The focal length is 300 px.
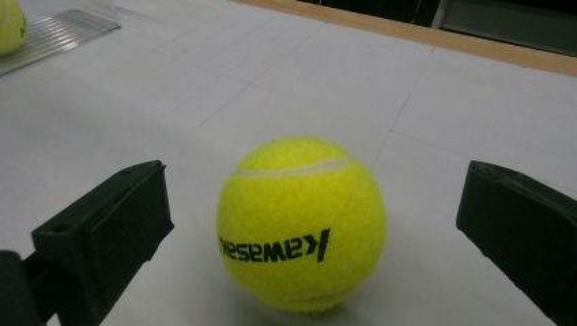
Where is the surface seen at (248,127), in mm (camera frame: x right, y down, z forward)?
(-28, -25, 210)

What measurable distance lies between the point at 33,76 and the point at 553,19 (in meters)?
1.51

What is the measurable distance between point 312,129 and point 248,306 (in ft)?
0.40

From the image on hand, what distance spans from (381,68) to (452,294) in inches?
7.71

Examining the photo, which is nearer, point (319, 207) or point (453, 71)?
point (319, 207)

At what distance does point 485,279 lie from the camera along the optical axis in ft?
0.44

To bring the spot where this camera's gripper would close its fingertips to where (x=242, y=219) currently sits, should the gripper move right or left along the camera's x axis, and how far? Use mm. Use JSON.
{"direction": "left", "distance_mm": 23}

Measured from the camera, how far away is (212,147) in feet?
0.64

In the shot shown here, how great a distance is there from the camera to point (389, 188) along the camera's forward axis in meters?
0.17

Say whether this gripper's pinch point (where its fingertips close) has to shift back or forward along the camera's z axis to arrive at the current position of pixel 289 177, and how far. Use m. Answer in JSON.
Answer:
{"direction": "back", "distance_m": 0.019}

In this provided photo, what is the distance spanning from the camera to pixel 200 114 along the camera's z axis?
220 millimetres

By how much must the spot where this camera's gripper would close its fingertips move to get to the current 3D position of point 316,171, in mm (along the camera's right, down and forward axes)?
(0, -4, -18)

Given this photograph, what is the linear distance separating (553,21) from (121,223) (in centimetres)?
152.3

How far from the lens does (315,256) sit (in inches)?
3.49

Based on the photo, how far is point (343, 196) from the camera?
0.09 meters

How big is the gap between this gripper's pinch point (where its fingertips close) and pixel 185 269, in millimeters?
76

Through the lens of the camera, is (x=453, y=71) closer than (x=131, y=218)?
No

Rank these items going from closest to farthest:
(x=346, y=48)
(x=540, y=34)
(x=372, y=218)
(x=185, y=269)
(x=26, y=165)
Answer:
(x=372, y=218) < (x=185, y=269) < (x=26, y=165) < (x=346, y=48) < (x=540, y=34)

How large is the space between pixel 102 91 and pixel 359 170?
23.3cm

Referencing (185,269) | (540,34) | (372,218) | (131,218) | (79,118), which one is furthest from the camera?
(540,34)

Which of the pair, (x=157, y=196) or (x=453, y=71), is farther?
(x=453, y=71)

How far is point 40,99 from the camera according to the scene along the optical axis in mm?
233

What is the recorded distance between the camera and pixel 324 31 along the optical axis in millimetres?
319

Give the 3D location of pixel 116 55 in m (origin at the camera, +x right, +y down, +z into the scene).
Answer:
(-0.166, -0.105, 0.285)

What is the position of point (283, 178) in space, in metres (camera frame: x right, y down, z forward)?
(-0.001, 0.005, 0.093)

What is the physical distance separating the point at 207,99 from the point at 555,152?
0.802 ft

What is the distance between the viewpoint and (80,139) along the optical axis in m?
0.20
